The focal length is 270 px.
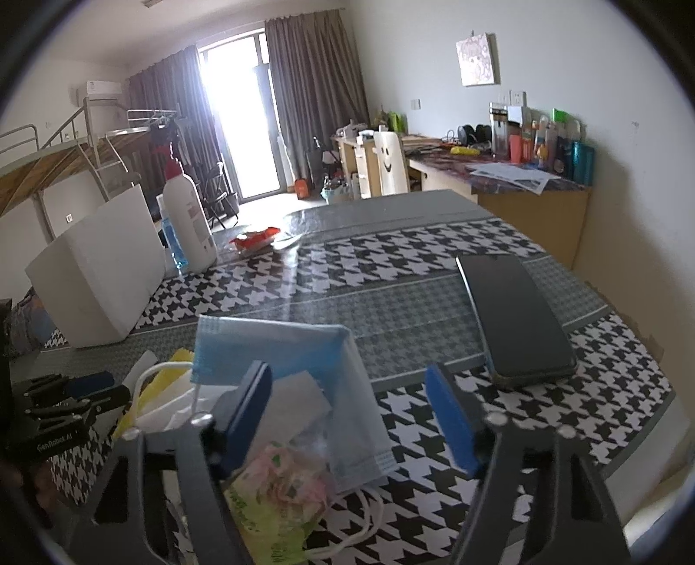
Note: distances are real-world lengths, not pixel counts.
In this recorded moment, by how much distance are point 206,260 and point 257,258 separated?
0.269ft

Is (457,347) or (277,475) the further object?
(457,347)

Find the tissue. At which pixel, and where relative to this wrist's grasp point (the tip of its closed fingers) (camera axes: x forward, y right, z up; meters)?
[296, 400], offset (0.011, -0.030, -0.022)

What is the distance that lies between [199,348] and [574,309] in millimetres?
311

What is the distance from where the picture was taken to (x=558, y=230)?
24.62 inches

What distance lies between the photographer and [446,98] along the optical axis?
127.9cm

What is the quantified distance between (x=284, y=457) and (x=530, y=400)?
161 millimetres

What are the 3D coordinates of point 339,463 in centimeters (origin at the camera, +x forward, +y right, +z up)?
(12.4, -0.5, -9.0)

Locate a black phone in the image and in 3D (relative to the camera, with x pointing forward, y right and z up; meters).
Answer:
(513, 313), at (0.191, 0.138, -0.014)

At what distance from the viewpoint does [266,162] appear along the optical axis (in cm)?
339.3

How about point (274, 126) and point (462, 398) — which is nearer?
point (462, 398)

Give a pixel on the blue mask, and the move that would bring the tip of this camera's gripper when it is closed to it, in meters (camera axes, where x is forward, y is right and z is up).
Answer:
(282, 348), offset (0.011, -0.036, 0.009)

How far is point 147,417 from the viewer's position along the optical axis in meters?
0.113

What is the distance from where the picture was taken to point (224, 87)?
2.581 m

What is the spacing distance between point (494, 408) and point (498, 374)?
23 millimetres

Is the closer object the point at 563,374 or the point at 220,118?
the point at 563,374

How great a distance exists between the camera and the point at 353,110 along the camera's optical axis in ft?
9.836

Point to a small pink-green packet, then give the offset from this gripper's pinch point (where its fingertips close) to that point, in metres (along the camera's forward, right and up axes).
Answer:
(278,487), offset (-0.029, -0.034, -0.055)

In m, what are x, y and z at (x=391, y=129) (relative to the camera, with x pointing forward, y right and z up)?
(2.301, 0.442, 1.695)

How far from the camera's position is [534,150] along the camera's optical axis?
710mm

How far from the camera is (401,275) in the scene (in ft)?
0.921
